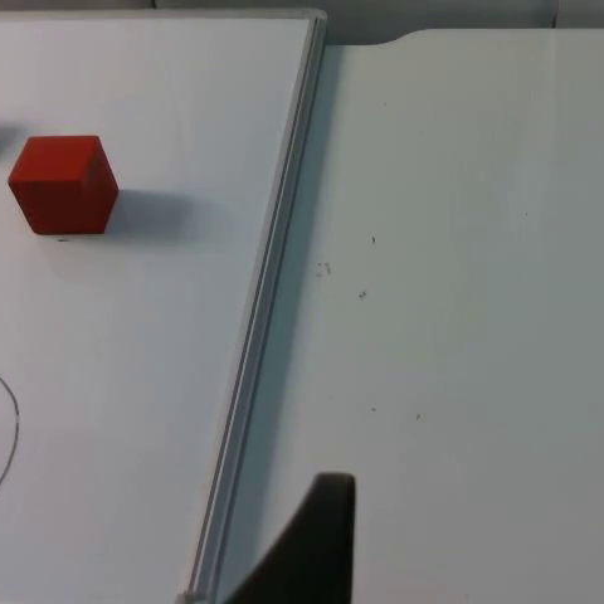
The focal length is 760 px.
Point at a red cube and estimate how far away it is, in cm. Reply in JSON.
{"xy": [63, 185], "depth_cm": 51.2}
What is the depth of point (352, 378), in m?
0.473
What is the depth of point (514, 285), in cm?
51.7
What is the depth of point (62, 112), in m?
0.649
